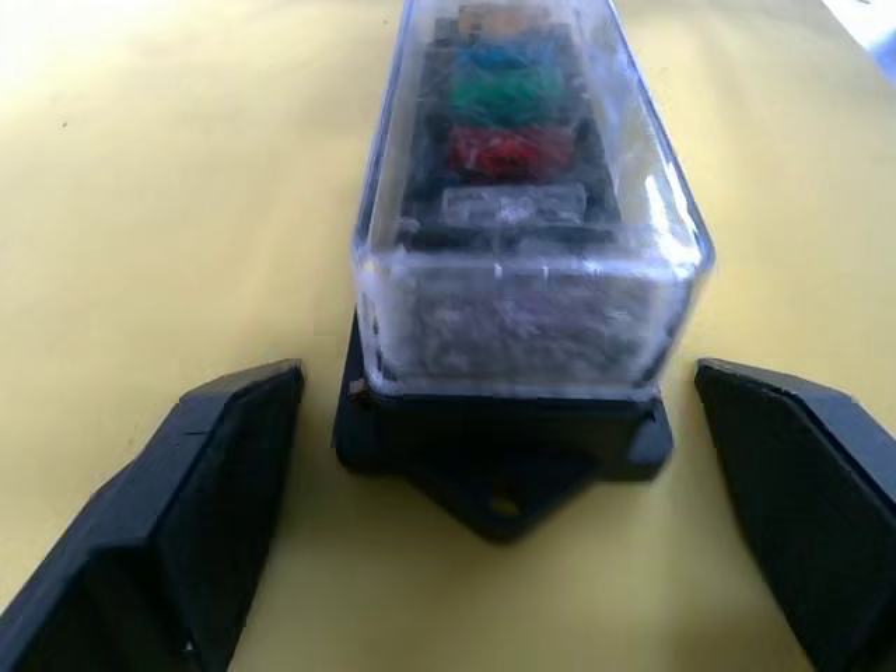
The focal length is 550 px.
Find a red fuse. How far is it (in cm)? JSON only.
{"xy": [527, 153], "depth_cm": 8.2}
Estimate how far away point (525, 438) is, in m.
0.078
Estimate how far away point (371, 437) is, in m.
0.085
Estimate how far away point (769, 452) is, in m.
0.076
